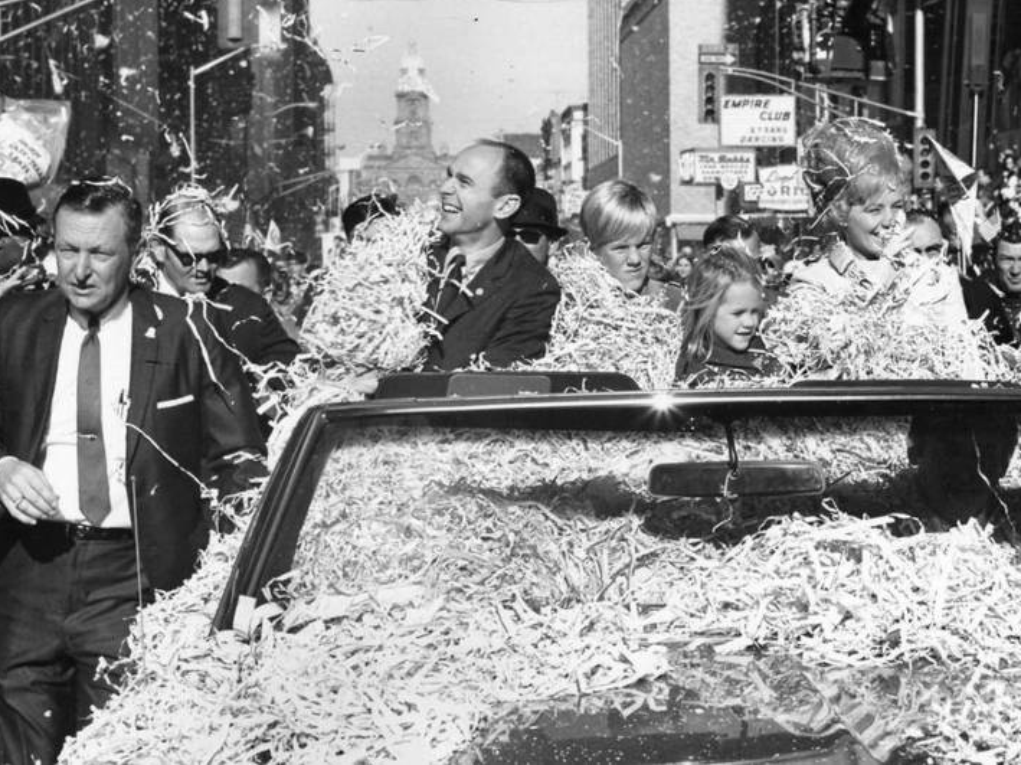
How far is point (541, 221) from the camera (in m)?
7.566
